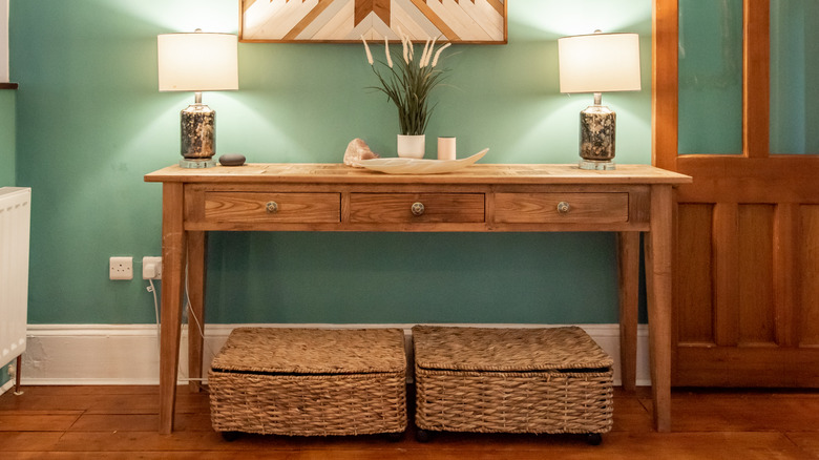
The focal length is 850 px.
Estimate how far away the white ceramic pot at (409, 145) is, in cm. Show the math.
Opposite edges: (396, 146), (425, 146)
Real size ≈ 9.2 cm
Size in the image = 425 - 396 = 29 px
Distance = focal length * real size / size in the image = 850 * 9.2 / 29 = 269.7 cm
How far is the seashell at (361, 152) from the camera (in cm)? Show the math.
Opposite edges: (343, 156), (379, 157)
Real size ≈ 11.9 cm
Size in the image = sqrt((379 - 343)^2 + (157 - 156)^2) = 36 px
Distance = focal length * real size / size in the image = 850 * 11.9 / 36 = 281.0 cm
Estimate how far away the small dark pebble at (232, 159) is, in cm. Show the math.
Opposite edges: (218, 160), (246, 160)
Real size ≈ 8.9 cm
Size in the image = 246 - 218 = 28 px
Distance = focal length * real size / size in the image = 850 * 8.9 / 28 = 270.2 cm
